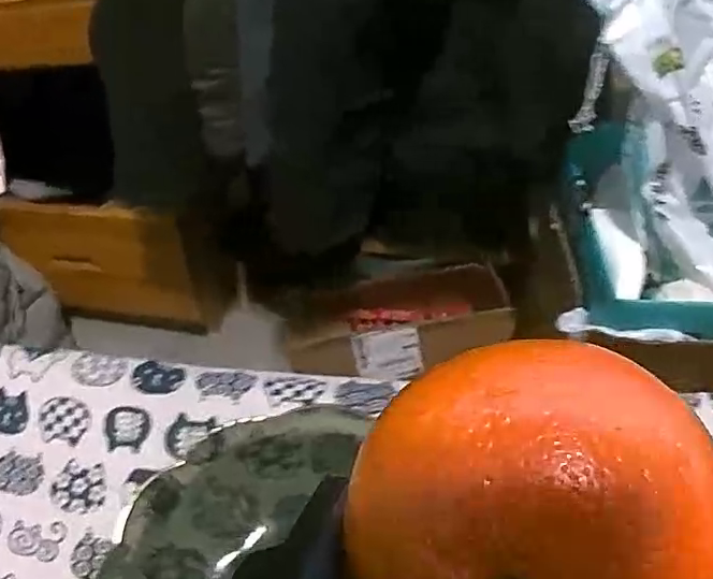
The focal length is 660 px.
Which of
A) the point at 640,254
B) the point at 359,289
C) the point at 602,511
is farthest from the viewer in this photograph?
the point at 359,289

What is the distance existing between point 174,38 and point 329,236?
0.240 meters

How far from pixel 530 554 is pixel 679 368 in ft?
1.850

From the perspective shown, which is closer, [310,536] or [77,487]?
[310,536]

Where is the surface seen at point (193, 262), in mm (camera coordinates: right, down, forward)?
(-223, -37, 879)

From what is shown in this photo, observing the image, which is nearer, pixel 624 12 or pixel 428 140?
pixel 624 12

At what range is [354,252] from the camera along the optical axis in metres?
0.916

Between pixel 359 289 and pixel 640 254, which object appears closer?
pixel 640 254

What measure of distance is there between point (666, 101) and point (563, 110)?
117 mm

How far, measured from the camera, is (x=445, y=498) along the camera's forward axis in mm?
87

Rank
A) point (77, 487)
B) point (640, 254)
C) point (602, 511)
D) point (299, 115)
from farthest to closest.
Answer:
point (640, 254)
point (299, 115)
point (77, 487)
point (602, 511)

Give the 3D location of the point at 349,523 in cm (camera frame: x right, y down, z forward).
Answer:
(-0.2, 3.6, 10.0)

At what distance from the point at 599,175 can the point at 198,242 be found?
1.701ft

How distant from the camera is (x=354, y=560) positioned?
9.7cm

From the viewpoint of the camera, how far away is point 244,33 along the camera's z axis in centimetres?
53.0

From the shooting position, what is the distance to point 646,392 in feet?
0.303

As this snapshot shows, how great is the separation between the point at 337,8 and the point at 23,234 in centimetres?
64.1

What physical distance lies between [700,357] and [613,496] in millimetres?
555

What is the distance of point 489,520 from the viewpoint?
0.083m

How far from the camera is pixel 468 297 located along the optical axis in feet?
2.711

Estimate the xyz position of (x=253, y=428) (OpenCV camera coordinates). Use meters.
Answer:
(-0.068, 0.086, 0.413)

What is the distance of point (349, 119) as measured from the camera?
55.7 centimetres

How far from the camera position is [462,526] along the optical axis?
8.4 centimetres
